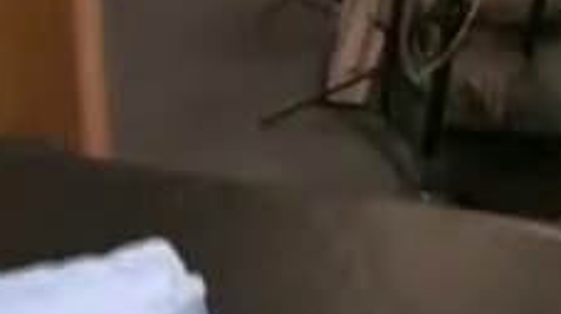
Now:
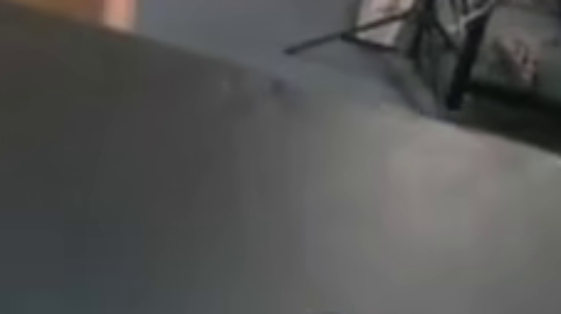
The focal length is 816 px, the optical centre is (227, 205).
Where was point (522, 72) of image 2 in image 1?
[494, 110]
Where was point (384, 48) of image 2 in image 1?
[356, 106]
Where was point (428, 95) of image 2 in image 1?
[405, 147]
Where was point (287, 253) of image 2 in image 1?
out of view
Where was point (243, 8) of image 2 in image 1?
[216, 88]
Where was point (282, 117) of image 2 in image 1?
[237, 218]
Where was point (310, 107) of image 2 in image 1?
[262, 204]
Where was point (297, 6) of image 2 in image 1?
[268, 78]
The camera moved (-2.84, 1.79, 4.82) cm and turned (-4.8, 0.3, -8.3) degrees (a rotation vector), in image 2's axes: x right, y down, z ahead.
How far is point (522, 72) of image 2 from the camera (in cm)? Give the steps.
Same point in image 1: (494, 110)
Lens distortion: small
With the camera's turn undone = (494, 110) rotated by (4.8, -0.3, 8.3) degrees = (508, 80)
Parallax in x = 508 - 522 = -14 px
Pixels from centre = 508 - 227 = 281 px
Depth = (focal length × move right - pixels from centre × move ahead) / parallax = (816 × (-2.84) - 281 × 4.82) / (-14) = (-2317.44 - 1354.42) / (-14) = -3671.86 / (-14) = 262.3 cm
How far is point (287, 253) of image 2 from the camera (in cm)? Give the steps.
Same point in image 1: out of view, so can't triangulate
Depth by eye ≈ 41.3 cm
